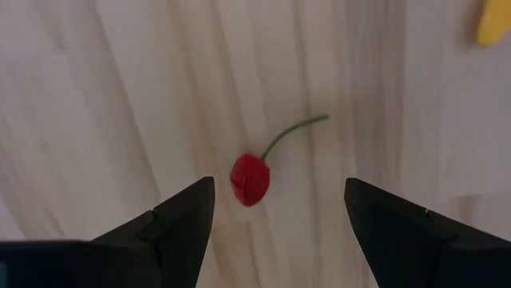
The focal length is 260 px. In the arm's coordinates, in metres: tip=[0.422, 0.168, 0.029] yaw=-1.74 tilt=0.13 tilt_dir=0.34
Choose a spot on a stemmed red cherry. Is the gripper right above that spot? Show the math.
Stemmed red cherry: at (251, 178)
Spot straight below the gripper: (279, 165)
Error right in the image ≈ -0.015 m
Error up in the image ≈ -0.003 m
Image right, in the arm's axes = (cos(yaw), sin(yaw)) = (cos(-1.74), sin(-1.74)) = (-0.168, -0.986)
Image up, in the arm's axes = (-sin(yaw), cos(yaw)) = (0.986, -0.168)
Move = error right · image right + error up · image up = -0.015 · (-0.168, -0.986) + (-0.003) · (0.986, -0.168) = (0.000, 0.015) m
New position = tip + move = (0.422, 0.168) + (0.000, 0.015) = (0.422, 0.183) m
Length of the move = √(0.000² + 0.015²) = 0.015 m
Lined up (within 0.02 m)? 0.015 < 0.02, so yes
